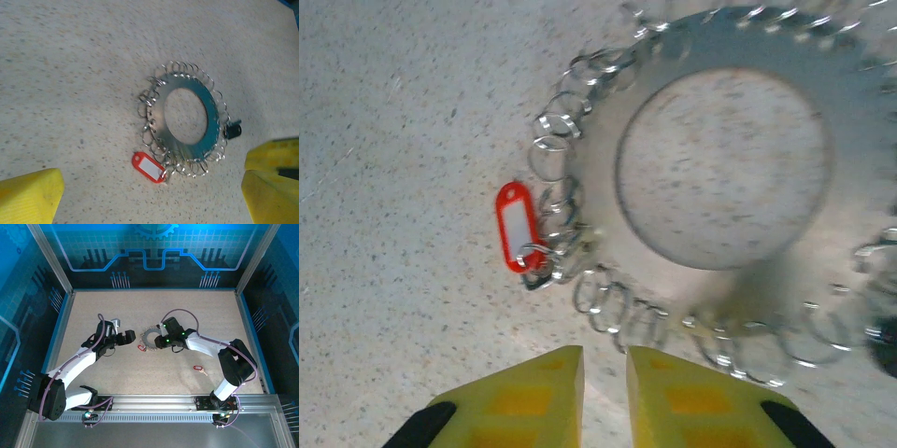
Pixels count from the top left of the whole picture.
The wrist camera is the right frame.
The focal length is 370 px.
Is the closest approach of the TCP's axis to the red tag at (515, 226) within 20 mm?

nope

